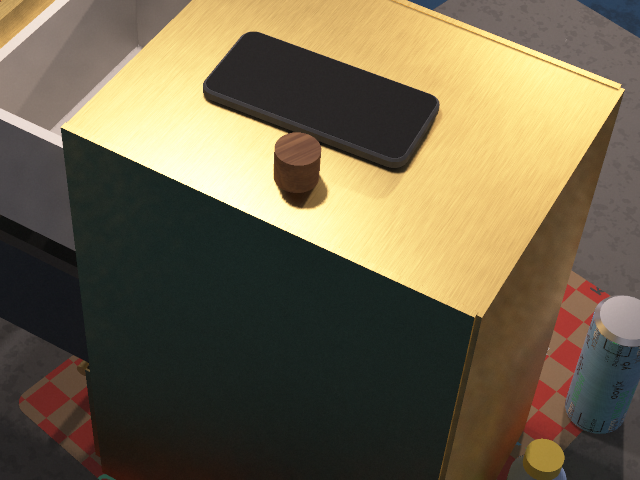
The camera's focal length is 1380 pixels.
Operator: what depth is the cylinder near column 297, row 162 at
Give it in inches. Format: JSON
Robot: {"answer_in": 31.7}
Operator: Straight-line distance, the cylinder near column 297, row 162 to the phone near column 322, row 98? Give it in inches. Format: JSON
Robot: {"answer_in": 3.0}
Operator: how about the spot at pixel column 588, row 350, is it farther than 90 inches from the camera
Format: JSON
Robot: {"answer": false}
